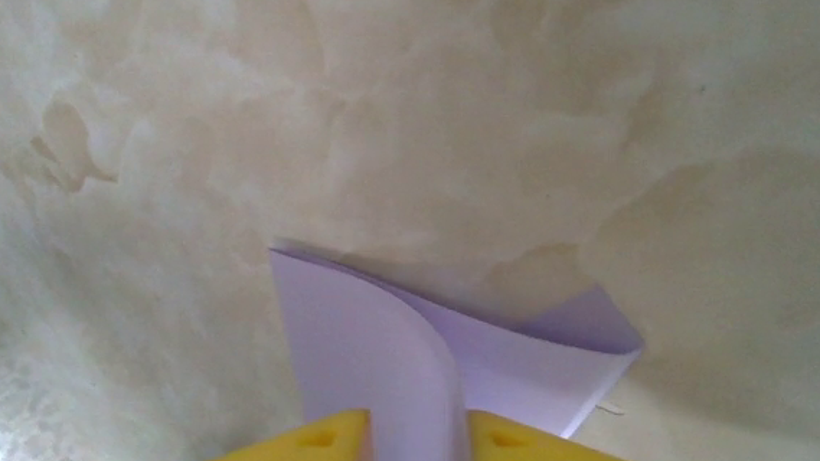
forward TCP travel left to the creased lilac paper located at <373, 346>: 3 centimetres
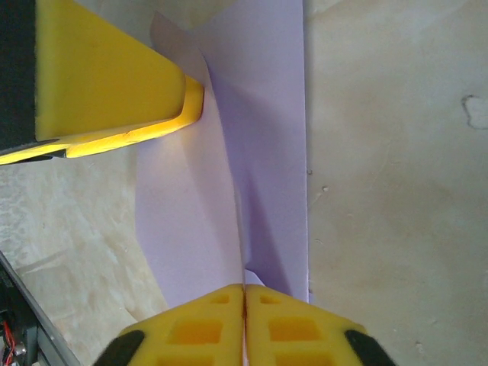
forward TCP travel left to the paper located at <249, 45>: 5 centimetres
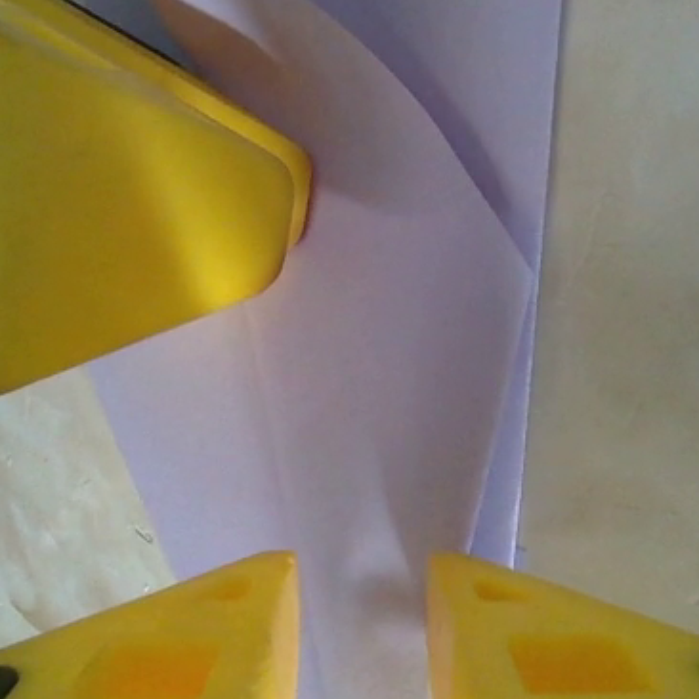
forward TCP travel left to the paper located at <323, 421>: 3 centimetres
